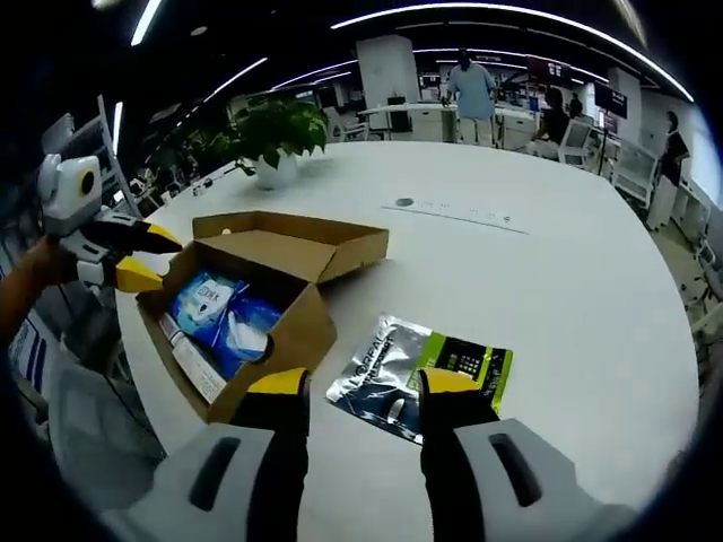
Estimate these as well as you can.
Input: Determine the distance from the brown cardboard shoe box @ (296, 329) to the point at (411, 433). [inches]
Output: 5.5 inches
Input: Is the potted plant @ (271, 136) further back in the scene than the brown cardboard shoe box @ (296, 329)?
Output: Yes
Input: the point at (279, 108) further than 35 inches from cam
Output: No
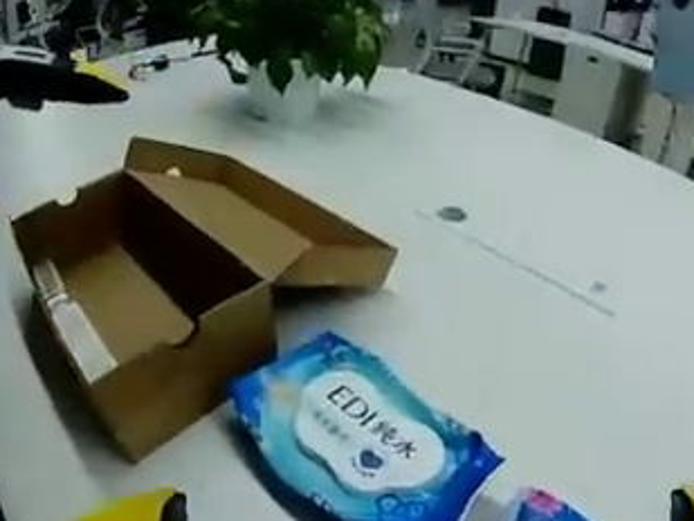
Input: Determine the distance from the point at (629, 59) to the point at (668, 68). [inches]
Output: 25.7 inches
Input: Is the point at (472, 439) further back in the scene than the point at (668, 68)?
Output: No
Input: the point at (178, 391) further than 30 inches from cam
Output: No
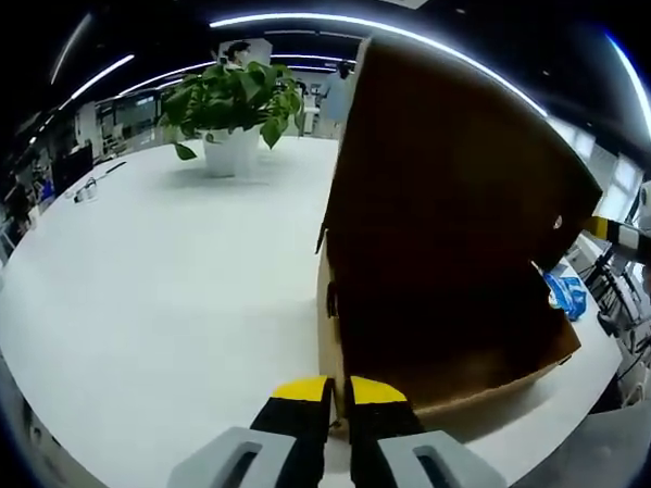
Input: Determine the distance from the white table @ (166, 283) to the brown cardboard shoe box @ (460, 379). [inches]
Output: 14.1 inches
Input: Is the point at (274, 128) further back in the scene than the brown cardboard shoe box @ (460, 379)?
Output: Yes
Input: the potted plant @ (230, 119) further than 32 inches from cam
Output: No
